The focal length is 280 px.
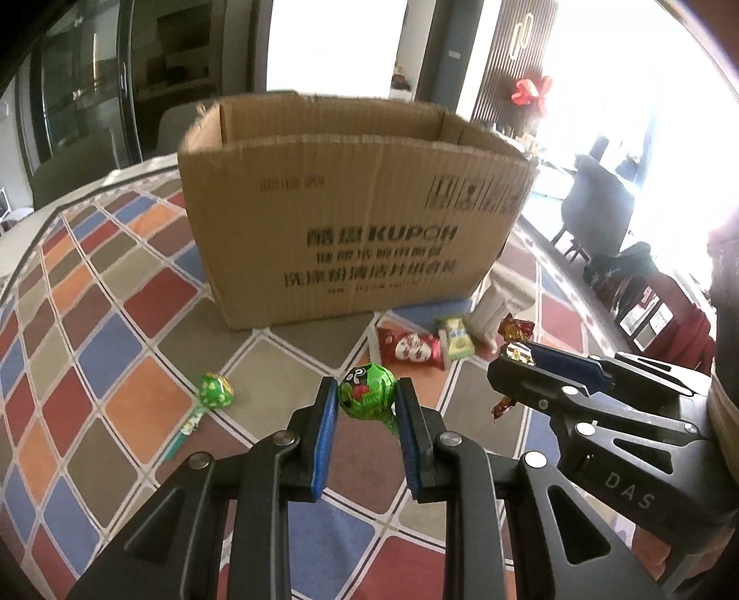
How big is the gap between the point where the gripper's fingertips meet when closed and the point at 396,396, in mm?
21

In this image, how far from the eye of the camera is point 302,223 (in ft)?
0.488

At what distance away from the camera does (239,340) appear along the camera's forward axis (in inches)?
8.24

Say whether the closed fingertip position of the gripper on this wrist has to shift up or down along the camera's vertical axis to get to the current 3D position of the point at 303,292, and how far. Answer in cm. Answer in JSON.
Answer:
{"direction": "up", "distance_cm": 5.0}

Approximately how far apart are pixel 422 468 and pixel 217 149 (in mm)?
148

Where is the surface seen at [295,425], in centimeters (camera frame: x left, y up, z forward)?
(2.4, -3.8, 9.1)

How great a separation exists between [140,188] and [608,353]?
2.536 feet

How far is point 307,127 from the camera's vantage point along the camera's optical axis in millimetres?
218

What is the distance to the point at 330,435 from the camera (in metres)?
0.092

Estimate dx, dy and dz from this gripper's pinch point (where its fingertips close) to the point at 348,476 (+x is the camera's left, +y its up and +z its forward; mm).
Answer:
(11, -68, 29)

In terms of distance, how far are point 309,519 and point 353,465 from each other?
0.047m

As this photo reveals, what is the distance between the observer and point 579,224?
3.507 feet

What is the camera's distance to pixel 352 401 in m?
0.113

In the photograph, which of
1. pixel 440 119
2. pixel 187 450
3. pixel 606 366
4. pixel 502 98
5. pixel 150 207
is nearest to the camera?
pixel 606 366

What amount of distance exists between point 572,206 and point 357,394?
5.030 feet

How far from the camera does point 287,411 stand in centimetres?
18.2

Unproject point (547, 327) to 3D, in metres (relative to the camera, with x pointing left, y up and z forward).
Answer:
(-0.198, -0.014, 0.266)

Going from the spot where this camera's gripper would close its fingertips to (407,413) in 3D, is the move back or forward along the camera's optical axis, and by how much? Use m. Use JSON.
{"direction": "back", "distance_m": 0.033}

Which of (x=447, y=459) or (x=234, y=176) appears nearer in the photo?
(x=447, y=459)

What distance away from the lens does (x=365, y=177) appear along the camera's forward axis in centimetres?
13.5

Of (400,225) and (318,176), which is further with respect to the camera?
(400,225)

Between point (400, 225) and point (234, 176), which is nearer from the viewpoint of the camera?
point (234, 176)

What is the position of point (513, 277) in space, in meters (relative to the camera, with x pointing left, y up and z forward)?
(-0.178, 0.044, 0.308)

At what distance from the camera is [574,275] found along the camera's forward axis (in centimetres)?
34.0

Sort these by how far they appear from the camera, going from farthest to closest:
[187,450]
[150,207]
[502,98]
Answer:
[502,98] > [150,207] > [187,450]

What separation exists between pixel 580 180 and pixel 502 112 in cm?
155.4

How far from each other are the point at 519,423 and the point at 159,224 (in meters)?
0.463
